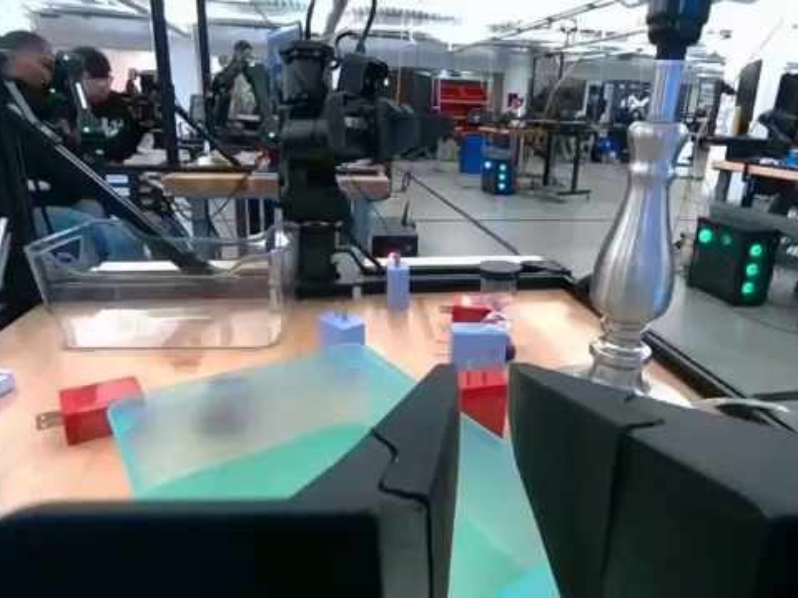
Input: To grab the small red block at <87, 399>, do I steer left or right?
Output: Left.
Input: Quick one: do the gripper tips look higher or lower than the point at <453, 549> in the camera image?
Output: Higher.
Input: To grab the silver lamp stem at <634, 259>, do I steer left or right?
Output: Right.
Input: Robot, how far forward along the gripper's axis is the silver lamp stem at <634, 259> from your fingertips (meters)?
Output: Approximately 0.275 m.
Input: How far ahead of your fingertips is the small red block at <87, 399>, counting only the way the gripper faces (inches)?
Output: Approximately 10.6 in.
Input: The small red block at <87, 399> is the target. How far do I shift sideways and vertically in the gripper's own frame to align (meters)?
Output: 0.287 m to the left and 0.167 m down.
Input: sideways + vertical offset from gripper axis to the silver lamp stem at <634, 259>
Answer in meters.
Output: 0.128 m to the right and 0.055 m down.
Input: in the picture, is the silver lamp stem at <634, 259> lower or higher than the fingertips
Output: Higher.
